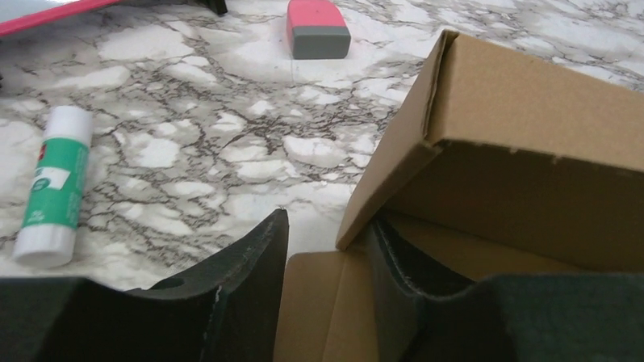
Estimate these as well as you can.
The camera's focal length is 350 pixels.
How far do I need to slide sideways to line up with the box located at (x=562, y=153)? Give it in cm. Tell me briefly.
Roughly 5.0 cm right.

